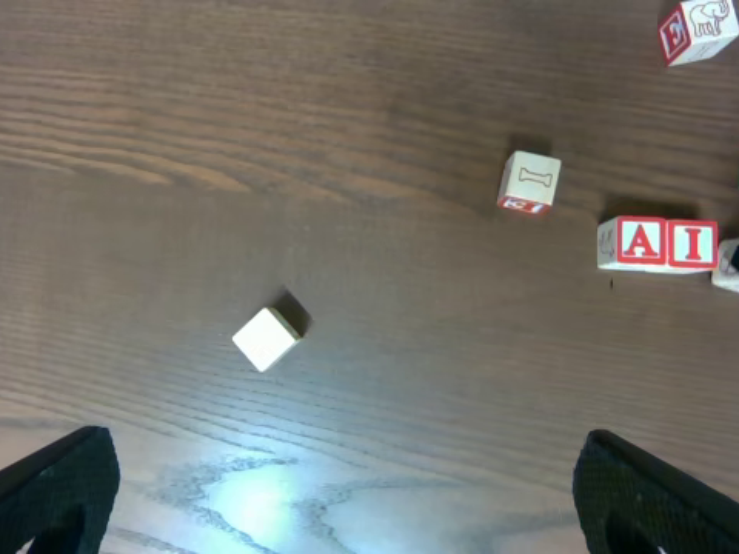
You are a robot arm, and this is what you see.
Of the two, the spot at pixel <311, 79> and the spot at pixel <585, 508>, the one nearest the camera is the spot at pixel <585, 508>.
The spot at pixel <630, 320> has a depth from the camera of 341 mm.
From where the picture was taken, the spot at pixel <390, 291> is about 348 mm away.
